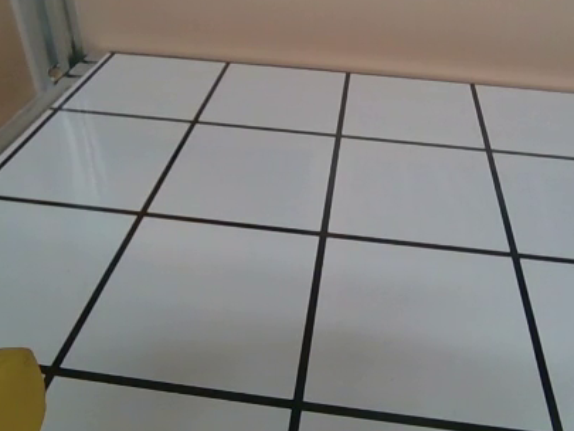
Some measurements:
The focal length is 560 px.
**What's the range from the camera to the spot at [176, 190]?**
32.7 centimetres.

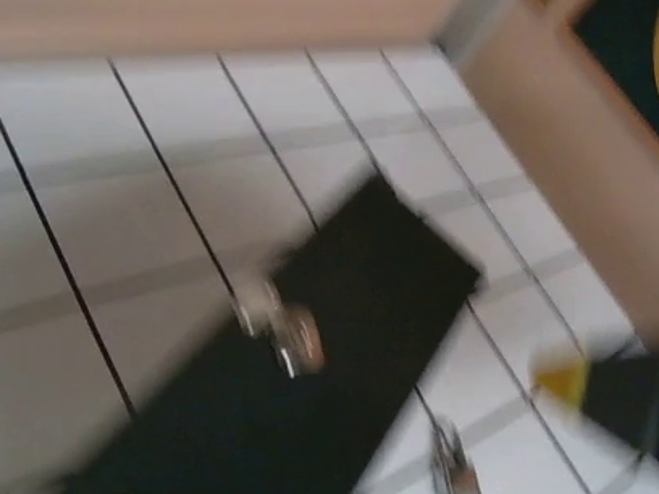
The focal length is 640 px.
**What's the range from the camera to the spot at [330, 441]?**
23.9 centimetres.

